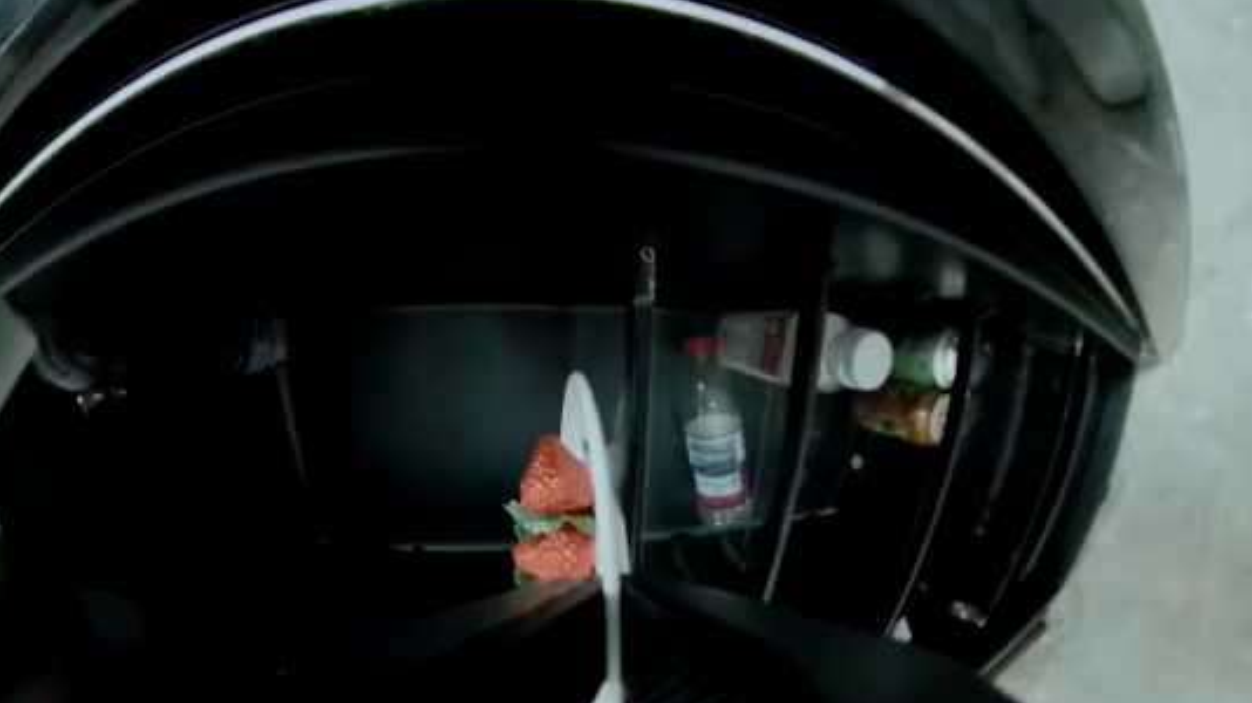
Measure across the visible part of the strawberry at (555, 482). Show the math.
True size ≈ 3.6 cm
Opposite edges: (555, 434), (555, 516)
Size in pixels = 516 − 434 = 82 px
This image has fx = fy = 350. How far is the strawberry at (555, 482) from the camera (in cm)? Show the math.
Depth = focal length × true size / size in pixels = 350 × 3.6 / 82 = 15.4 cm
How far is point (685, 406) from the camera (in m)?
0.38
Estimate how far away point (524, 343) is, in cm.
33.7
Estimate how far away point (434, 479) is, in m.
0.36
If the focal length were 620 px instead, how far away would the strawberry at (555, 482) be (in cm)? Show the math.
Depth = focal length × true size / size in pixels = 620 × 3.6 / 82 = 27.2 cm
